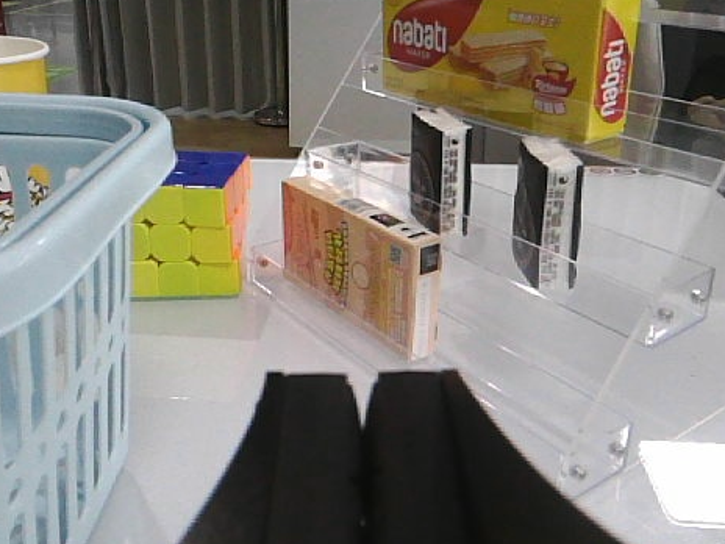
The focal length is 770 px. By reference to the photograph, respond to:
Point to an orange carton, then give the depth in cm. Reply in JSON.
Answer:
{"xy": [361, 263], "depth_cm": 51.3}

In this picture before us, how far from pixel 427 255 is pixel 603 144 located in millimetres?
127

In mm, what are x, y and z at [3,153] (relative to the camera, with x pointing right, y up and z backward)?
(-174, 57, -369)

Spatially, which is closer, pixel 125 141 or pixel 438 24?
pixel 125 141

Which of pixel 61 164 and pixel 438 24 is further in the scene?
pixel 438 24

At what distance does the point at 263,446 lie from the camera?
9.5 cm

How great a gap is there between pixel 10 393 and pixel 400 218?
11.99 inches

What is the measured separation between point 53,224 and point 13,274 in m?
0.026

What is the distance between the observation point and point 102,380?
335 millimetres

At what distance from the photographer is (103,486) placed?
366mm

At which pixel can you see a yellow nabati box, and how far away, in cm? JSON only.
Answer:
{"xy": [510, 42], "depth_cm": 48.0}

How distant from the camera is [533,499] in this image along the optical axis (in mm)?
85

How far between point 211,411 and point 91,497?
0.116 m

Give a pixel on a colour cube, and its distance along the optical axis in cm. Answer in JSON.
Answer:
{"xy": [189, 224], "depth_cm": 55.1}

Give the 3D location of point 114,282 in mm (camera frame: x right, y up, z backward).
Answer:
(-107, -4, -331)

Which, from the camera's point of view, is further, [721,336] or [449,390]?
[721,336]

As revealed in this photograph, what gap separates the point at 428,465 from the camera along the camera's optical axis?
0.308 feet

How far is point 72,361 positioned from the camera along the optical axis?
292mm

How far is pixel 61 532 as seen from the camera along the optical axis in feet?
1.041

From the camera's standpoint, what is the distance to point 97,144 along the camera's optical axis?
1.190 feet
